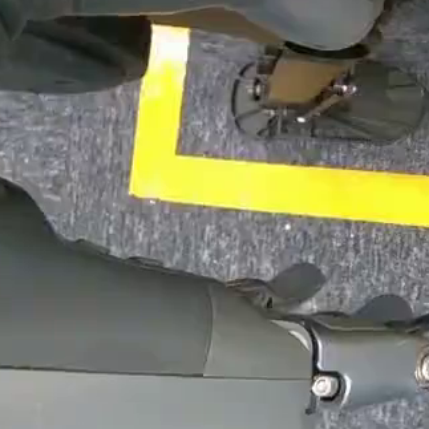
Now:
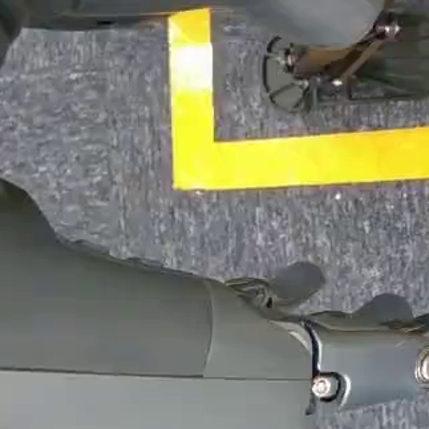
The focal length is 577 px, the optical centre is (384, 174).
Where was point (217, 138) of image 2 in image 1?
[178, 151]
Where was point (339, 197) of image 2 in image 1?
[288, 227]
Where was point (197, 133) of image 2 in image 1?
[159, 142]
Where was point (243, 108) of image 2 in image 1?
[208, 125]
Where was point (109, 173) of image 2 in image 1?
[66, 168]
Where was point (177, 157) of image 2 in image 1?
[136, 163]
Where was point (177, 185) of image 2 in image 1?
[132, 191]
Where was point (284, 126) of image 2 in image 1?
[246, 150]
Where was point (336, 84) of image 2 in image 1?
[300, 120]
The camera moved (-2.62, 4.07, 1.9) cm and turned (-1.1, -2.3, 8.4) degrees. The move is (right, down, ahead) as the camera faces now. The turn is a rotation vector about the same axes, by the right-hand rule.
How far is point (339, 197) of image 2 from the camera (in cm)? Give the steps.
Same point in image 1: (288, 227)
Lens distortion: small
Corrected for the turn = (288, 227) rotated by (1.1, 2.3, -8.4) degrees = (320, 227)
Disparity in y = 227 - 197 = 30 px
Pixels from centre = 227 - 174 = 53 px
Depth = (focal length · move down - pixels from centre · move ahead) / disparity = (577 · 4.07 - 53 · 1.9) / 30 = (2348.39 - 100.7) / 30 = 2247.69 / 30 = 74.9 cm
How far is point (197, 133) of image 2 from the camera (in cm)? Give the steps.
Same point in image 1: (159, 142)
Lens distortion: small
Corrected for the turn = (159, 142) rotated by (1.1, 2.3, -8.4) degrees = (182, 163)
Disparity in y = 163 - 133 = 30 px
Pixels from centre = 163 - 174 = -11 px
Depth = (focal length · move down - pixels from centre · move ahead) / disparity = (577 · 4.07 - (-11) · 1.9) / 30 = (2348.39 - (-20.9)) / 30 = 2369.29 / 30 = 79.0 cm
